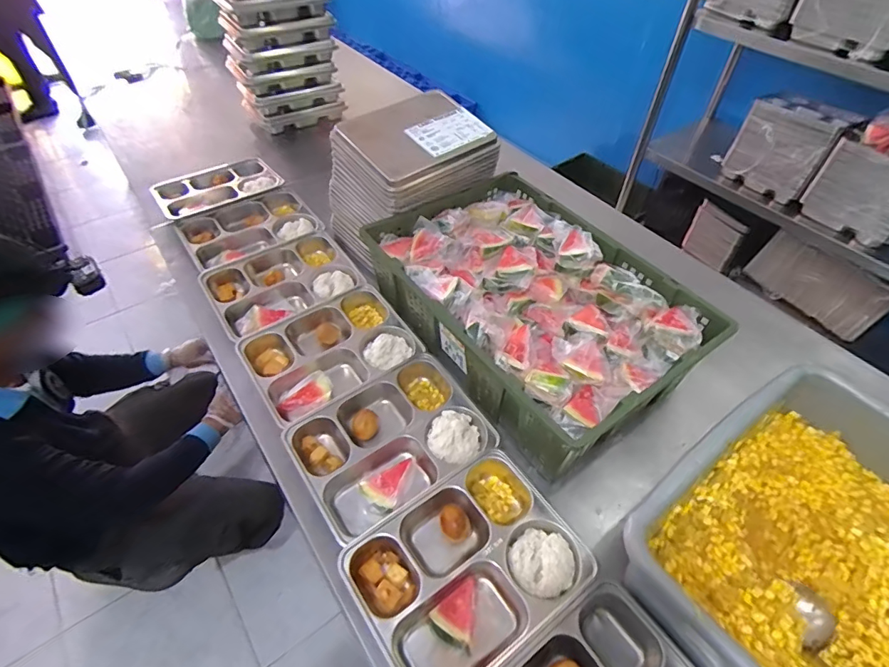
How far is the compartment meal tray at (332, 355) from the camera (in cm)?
87.7
